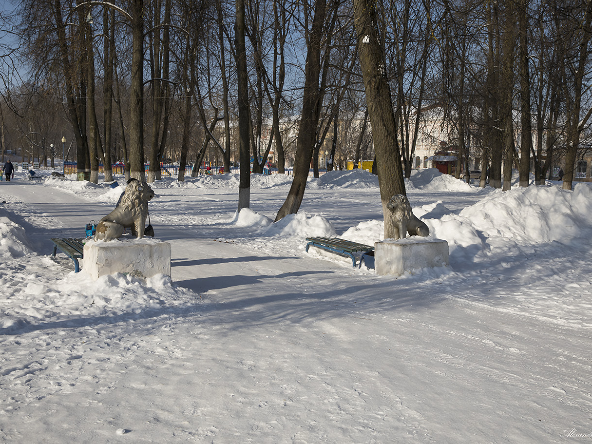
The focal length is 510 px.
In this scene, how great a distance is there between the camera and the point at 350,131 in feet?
223

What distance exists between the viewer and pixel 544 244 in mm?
10367

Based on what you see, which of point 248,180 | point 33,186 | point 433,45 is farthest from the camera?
point 33,186

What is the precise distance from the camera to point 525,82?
1638 cm

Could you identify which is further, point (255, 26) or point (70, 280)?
point (255, 26)

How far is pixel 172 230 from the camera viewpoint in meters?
12.0

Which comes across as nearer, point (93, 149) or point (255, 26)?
point (255, 26)

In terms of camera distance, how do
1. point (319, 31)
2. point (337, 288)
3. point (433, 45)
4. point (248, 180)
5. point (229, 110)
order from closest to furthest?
1. point (337, 288)
2. point (433, 45)
3. point (319, 31)
4. point (248, 180)
5. point (229, 110)

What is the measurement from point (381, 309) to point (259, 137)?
35.6m

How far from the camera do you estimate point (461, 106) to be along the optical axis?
385 inches

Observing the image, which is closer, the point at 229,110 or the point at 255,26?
the point at 255,26

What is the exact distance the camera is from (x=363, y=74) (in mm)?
9176

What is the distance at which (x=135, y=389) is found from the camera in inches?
143

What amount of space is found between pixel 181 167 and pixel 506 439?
2946cm

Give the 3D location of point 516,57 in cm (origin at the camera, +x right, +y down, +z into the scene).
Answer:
(692, -516, 1578)

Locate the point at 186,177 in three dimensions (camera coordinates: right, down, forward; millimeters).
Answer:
(-7400, -3041, 34537)

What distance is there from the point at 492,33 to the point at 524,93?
8.72 meters

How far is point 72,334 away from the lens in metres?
4.63

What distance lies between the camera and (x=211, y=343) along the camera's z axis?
4.62 m

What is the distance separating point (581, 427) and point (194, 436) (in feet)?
8.36

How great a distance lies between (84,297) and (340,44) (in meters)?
6.69

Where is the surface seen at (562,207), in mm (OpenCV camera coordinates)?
(6064, -322, 11453)

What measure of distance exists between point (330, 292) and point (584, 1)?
1232 cm
